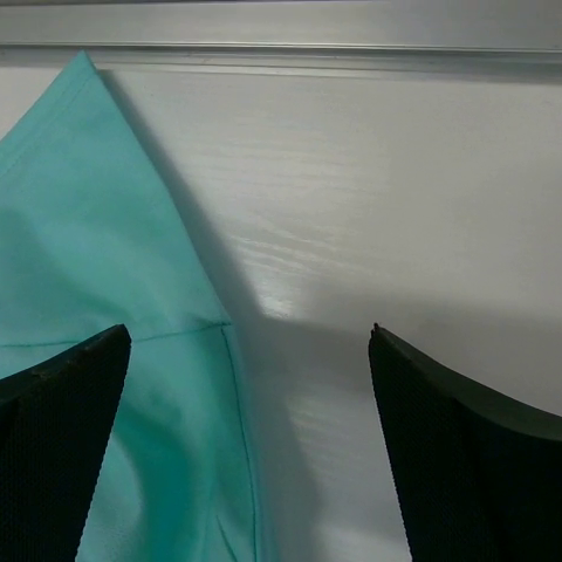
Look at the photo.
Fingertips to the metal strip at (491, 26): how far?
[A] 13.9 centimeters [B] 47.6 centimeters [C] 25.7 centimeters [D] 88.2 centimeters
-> [A]
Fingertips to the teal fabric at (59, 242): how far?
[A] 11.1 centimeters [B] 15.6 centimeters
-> [A]
